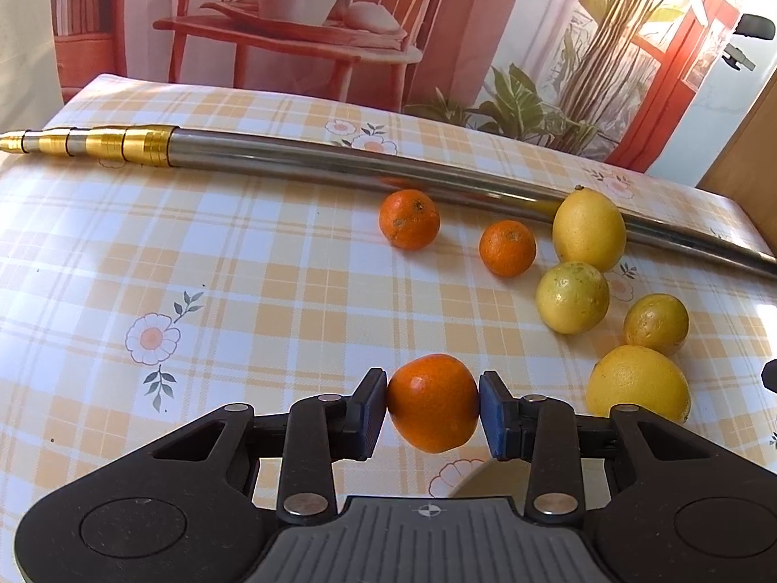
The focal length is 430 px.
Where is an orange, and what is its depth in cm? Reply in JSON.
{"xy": [433, 397], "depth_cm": 13.4}
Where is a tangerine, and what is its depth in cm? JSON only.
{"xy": [408, 218], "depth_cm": 25.2}
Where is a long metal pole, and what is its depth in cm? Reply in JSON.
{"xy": [146, 144], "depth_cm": 23.8}
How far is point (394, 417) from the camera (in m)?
0.140
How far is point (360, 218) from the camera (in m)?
0.278
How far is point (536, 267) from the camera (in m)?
0.295
